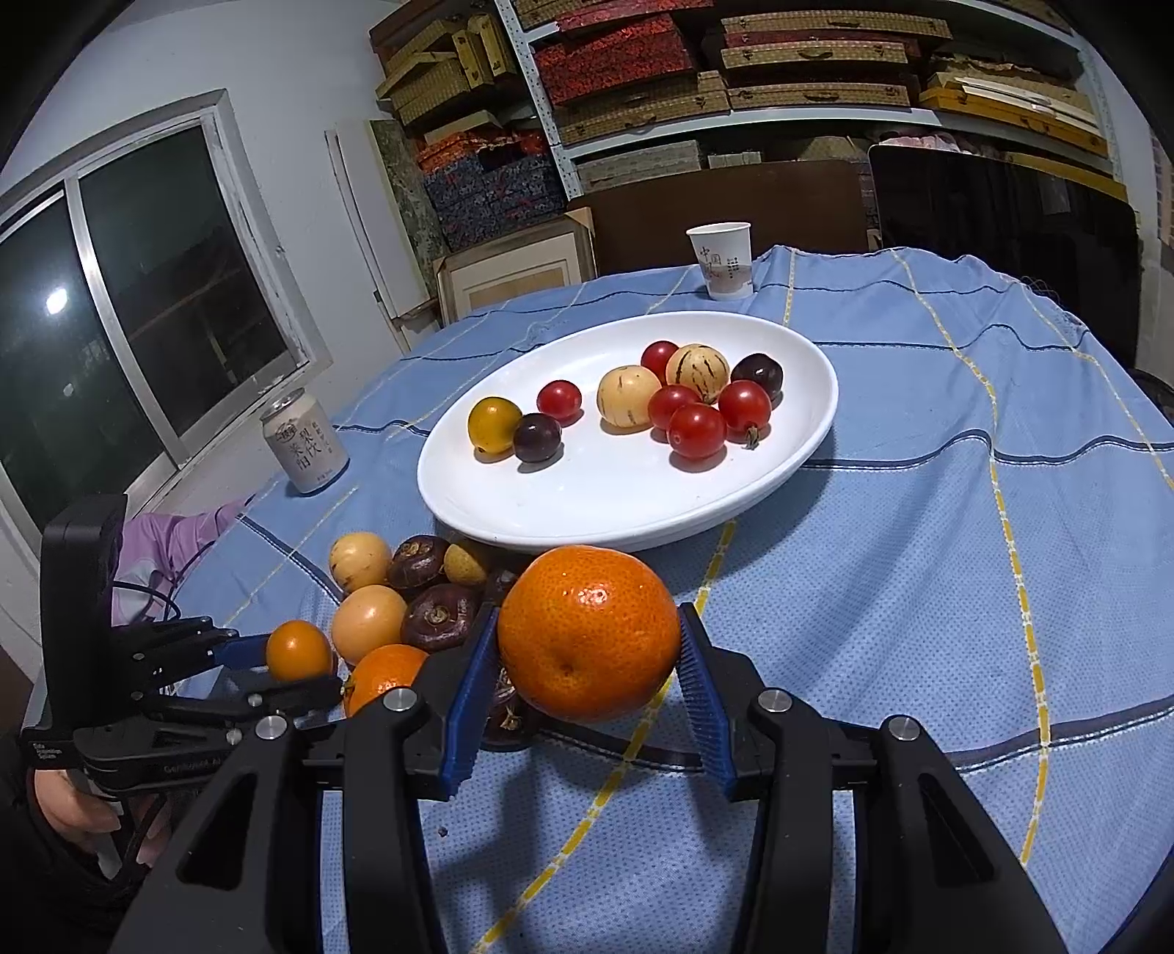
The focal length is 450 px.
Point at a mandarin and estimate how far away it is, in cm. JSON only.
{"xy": [588, 632], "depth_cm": 10.0}
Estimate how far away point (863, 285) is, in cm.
40.5
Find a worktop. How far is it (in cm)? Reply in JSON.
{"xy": [954, 588], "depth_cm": 13.7}
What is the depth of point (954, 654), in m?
0.118
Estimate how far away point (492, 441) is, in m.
0.284
